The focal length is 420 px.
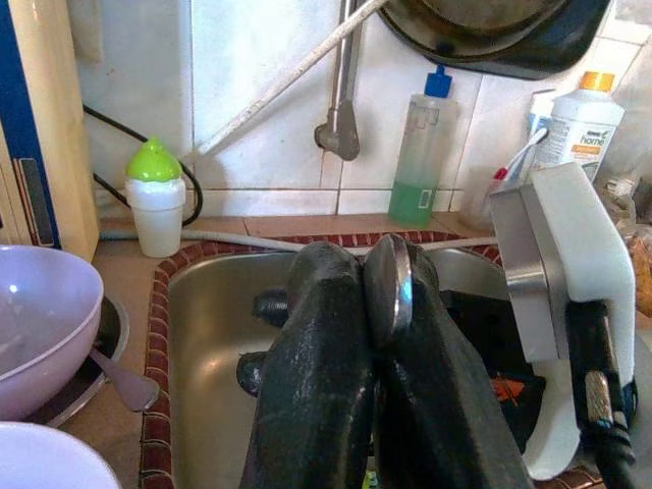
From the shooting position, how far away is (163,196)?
384mm

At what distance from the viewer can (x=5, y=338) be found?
249 millimetres

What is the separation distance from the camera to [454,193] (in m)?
0.636

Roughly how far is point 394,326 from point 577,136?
636 mm

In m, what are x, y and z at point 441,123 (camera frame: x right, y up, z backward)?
(0.144, 0.151, -0.513)

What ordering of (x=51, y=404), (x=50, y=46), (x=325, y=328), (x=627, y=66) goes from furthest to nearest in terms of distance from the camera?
(x=627, y=66)
(x=50, y=46)
(x=51, y=404)
(x=325, y=328)

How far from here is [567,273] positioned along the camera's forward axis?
3.77 inches

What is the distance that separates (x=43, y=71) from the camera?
0.270 meters

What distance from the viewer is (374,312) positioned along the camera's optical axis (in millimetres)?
70

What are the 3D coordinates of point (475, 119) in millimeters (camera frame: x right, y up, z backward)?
(216, 181, -596)

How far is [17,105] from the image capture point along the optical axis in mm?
269

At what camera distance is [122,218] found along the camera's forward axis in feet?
1.528

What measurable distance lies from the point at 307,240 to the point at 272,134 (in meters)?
0.138

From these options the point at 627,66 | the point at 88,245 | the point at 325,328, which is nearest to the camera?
the point at 325,328

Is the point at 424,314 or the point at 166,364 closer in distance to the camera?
the point at 424,314

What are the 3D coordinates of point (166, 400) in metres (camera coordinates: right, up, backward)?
(-0.106, -0.104, -0.269)

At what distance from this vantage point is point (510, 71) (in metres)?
0.552

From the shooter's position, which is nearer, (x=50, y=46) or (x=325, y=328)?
(x=325, y=328)

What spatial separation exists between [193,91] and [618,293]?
1.501 feet

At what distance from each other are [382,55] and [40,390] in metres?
0.483

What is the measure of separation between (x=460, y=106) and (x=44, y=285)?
0.536 m

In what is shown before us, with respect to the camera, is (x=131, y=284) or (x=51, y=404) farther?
(x=131, y=284)

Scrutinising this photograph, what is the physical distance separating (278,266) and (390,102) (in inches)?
10.36
